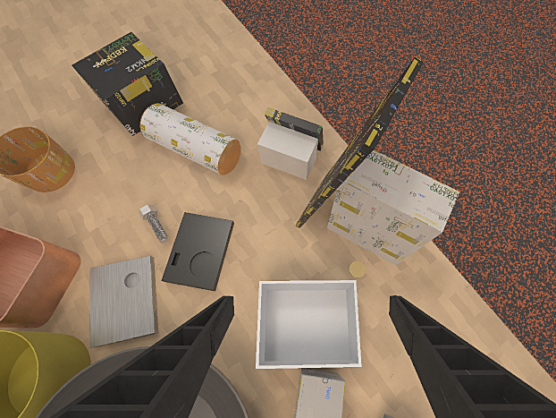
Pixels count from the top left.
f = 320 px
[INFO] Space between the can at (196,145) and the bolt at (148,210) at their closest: 78 mm
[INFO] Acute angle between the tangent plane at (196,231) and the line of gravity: 90°
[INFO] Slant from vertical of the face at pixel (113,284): 90°
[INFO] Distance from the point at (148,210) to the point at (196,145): 106 mm
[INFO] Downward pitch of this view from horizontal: 68°
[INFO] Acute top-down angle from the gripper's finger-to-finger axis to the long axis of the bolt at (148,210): 55°
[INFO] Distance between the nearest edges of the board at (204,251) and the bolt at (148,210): 9 mm
